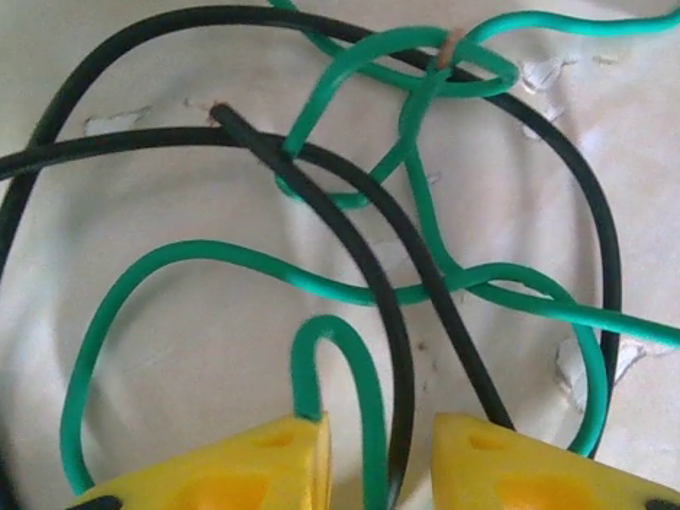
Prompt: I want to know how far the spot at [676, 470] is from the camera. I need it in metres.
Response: Looks like 0.099 m.

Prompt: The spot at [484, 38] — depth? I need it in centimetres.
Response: It's about 10.8 cm away.

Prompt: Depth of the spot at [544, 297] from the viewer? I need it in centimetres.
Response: It's 10.1 cm away.

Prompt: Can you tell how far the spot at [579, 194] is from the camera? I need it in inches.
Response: Somewhere near 4.2 in.

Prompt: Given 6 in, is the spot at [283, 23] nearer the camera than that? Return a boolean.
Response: True

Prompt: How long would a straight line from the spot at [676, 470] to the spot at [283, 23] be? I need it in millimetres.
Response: Estimated: 108 mm.

